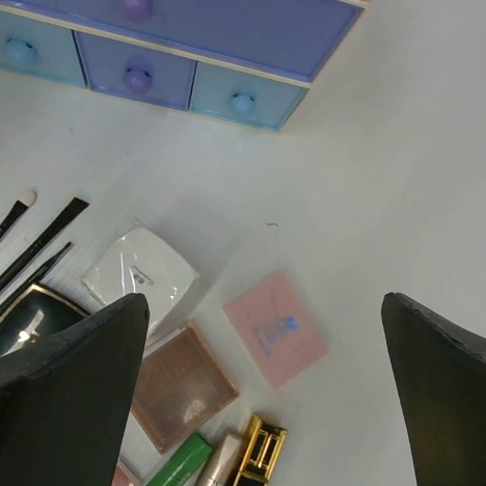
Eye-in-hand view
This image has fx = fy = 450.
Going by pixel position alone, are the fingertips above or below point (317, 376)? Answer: Above
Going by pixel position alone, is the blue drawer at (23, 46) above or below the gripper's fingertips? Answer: Above
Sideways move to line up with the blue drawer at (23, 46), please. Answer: Left by 15.6 centimeters
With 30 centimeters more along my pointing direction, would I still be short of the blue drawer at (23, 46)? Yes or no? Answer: No
